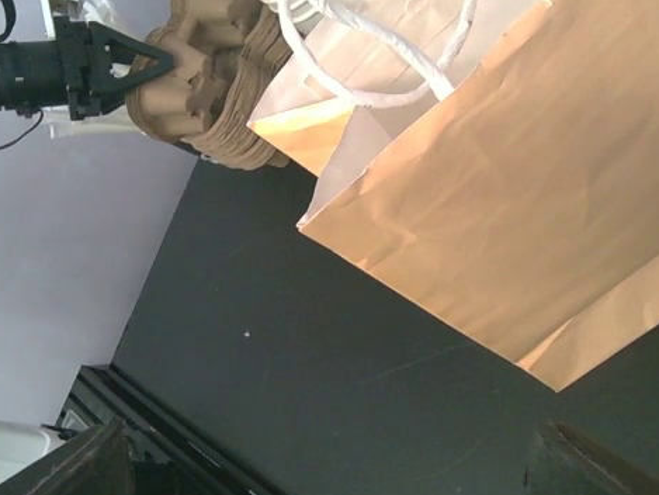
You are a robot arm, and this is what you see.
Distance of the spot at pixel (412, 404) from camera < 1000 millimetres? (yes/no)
yes

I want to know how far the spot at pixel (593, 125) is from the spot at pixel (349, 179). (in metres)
My estimate is 0.098 metres.

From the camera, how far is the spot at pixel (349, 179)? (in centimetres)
It's roughly 19.7 centimetres from the lens.

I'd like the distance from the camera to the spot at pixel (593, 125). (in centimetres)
About 21.3 centimetres from the camera.

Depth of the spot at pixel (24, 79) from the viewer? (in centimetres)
45.6 centimetres, roughly.

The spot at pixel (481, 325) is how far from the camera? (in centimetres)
29.1 centimetres, roughly.

